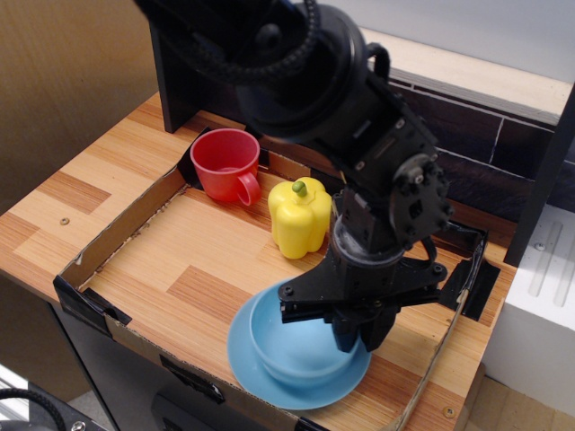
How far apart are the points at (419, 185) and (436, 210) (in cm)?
3.3
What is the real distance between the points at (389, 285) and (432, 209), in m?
0.069
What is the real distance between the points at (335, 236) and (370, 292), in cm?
4.8
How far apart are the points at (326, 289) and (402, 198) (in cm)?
10.3
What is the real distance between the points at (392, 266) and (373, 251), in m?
0.028
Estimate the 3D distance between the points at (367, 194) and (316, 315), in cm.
10.6
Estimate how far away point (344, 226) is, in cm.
28.9
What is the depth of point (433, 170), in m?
0.234
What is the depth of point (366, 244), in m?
0.276
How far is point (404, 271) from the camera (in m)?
0.328
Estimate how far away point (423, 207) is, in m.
0.253
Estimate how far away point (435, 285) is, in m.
0.339
